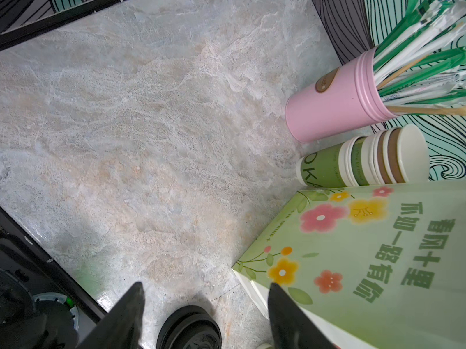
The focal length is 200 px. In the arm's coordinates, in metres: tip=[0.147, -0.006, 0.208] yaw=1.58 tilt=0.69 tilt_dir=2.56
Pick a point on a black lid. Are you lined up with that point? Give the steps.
Black lid: at (188, 329)
Spot straight below the gripper: (145, 228)
Error right in the picture: about 0.055 m
Error up in the picture: about -0.127 m
Picture right, in the arm's axes = (cos(yaw), sin(yaw)) = (cos(1.58), sin(1.58)) = (-0.009, 1.000)
Picture up, in the arm's axes = (-sin(yaw), cos(yaw)) = (-1.000, -0.009)
Move = error right * picture right + error up * picture up = 0.055 * (-0.009, 1.000) + (-0.127) * (-1.000, -0.009) = (0.127, 0.056) m
Target = tip + move = (0.147, -0.006) + (0.127, 0.056) = (0.274, 0.050) m
Length of the move = sqrt(0.127^2 + 0.056^2) = 0.139 m
Lined up (within 0.02 m)? 0.139 >= 0.02, so no
